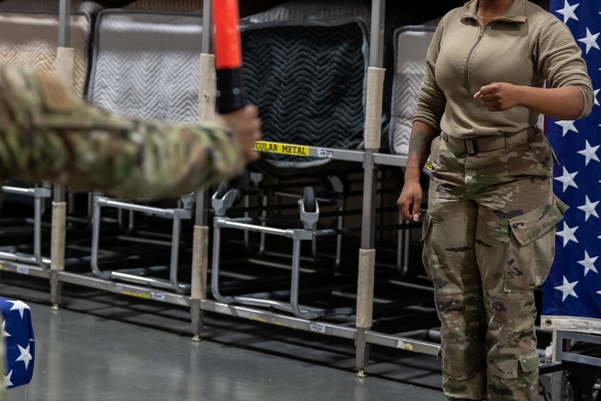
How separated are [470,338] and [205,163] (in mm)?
2628

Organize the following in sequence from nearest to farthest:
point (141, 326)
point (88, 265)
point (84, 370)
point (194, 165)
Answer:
point (194, 165), point (84, 370), point (141, 326), point (88, 265)

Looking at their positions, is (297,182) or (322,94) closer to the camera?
(322,94)

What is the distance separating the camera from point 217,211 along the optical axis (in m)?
6.15

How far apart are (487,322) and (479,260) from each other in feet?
0.76

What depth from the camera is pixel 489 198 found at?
419 centimetres

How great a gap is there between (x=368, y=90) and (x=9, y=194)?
2937 millimetres

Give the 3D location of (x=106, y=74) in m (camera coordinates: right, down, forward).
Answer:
(-1.05, -0.68, 6.74)

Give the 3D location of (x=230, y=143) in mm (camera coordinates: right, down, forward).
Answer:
(-106, -86, 1897)

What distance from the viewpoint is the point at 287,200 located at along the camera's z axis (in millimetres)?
9127

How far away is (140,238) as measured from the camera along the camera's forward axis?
8540 mm

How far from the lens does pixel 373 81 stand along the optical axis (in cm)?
556

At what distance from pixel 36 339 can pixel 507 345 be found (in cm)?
284

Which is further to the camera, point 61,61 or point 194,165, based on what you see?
point 61,61

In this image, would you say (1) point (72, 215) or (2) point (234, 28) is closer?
(2) point (234, 28)

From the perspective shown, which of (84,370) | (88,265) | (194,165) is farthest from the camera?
(88,265)

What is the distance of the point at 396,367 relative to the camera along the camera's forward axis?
19.4 ft

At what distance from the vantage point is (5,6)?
7333 millimetres

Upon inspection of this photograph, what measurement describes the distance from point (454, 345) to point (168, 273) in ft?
11.6

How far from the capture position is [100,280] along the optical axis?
680 cm

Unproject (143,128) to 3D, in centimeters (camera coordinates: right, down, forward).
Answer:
(-23, -10, 181)

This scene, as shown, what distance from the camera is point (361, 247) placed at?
569 centimetres

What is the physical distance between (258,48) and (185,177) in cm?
422
